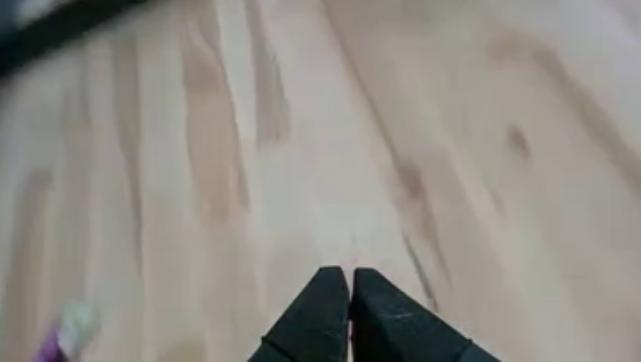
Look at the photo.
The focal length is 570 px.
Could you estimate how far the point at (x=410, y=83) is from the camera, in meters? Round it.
0.40 m
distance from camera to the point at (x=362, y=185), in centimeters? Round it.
36 cm
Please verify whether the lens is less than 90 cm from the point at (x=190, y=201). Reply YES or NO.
YES
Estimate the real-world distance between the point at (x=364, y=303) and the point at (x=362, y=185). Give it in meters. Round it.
0.28 m
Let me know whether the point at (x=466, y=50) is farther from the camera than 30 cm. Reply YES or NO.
YES
